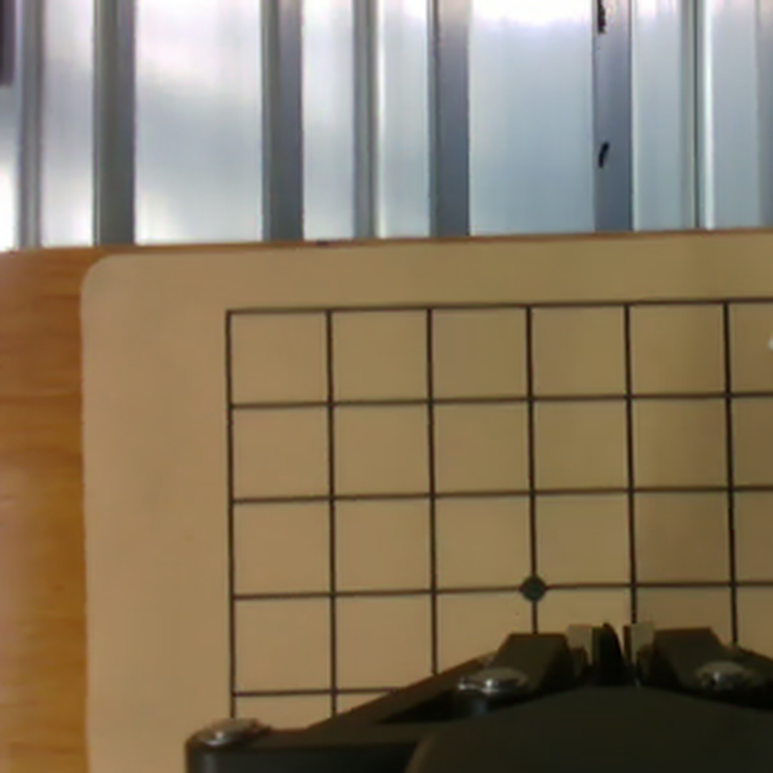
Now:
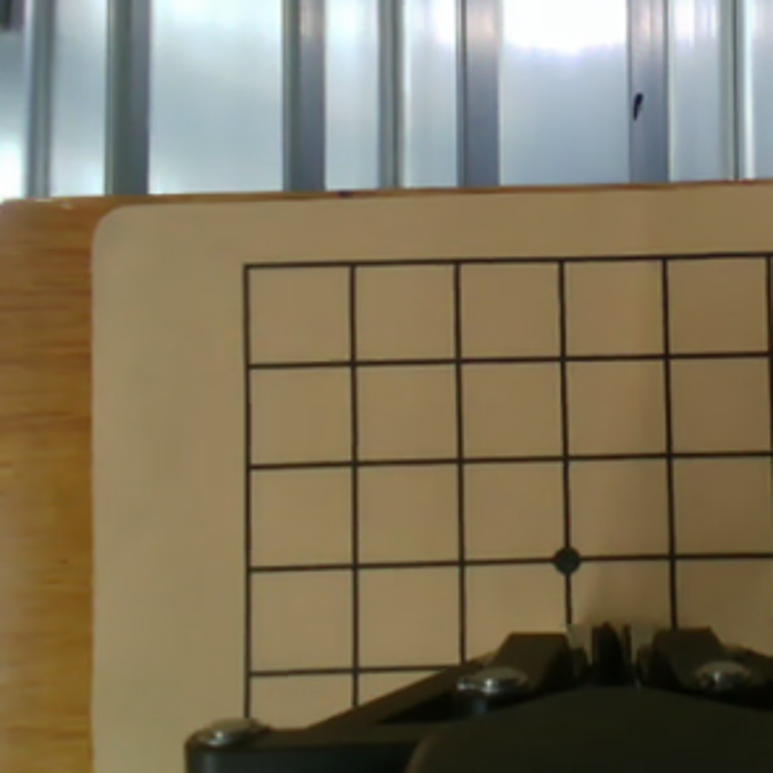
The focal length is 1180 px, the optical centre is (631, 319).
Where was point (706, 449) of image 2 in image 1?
[666, 484]
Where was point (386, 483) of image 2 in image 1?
[362, 517]
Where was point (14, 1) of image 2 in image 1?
[5, 59]
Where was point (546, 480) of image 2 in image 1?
[513, 514]
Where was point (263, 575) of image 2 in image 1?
[246, 602]
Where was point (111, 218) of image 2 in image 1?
[99, 267]
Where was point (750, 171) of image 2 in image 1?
[710, 218]
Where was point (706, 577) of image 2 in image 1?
[665, 604]
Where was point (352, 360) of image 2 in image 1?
[329, 401]
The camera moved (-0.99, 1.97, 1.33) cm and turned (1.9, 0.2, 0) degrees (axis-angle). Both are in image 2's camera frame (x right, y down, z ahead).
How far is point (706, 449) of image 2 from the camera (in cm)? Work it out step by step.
In image 1: (666, 484)
Lens distortion: small
Corrected for the turn = (666, 484) rotated by (-1.9, -0.2, 0) degrees = (662, 524)
Parallax in y = 524 − 449 = 75 px
Pixels from centre = 524 − 319 = 205 px
Depth = (focal length × move down − pixels from centre × move ahead) ÷ parallax = (1180 × 1.97 − 205 × 1.33) ÷ 75 = (2324.6 − 272.65) ÷ 75 = 2051.95 ÷ 75 = 27.4 cm
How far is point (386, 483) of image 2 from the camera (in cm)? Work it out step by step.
In image 1: (362, 517)
Lens distortion: small
Corrected for the turn = (362, 517) rotated by (-1.9, -0.2, 0) degrees = (356, 558)
Parallax in y = 558 − 483 = 75 px
Pixels from centre = 558 − 319 = 239 px
Depth = (focal length × move down − pixels from centre × move ahead) ÷ parallax = (1180 × 1.97 − 239 × 1.33) ÷ 75 = (2324.6 − 317.87) ÷ 75 = 2006.73 ÷ 75 = 26.8 cm
